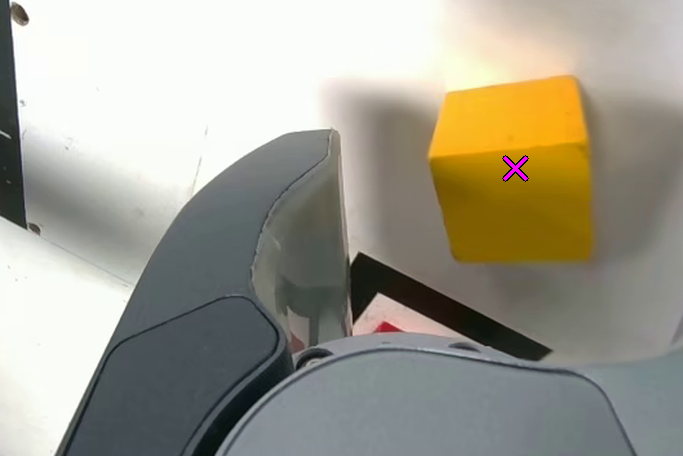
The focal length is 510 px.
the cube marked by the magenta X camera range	5.2 inches
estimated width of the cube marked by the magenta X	1.6 inches
